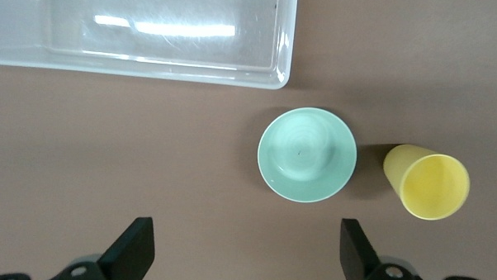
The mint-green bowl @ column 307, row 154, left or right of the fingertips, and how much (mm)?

right: 65

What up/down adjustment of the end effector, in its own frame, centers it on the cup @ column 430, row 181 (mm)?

down: 42

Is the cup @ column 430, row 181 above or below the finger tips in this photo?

above

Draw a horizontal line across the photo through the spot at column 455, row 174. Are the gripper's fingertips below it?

yes

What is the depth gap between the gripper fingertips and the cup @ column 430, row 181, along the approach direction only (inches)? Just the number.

10

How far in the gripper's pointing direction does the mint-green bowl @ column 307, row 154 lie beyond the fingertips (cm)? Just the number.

27

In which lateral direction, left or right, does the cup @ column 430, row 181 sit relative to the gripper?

right

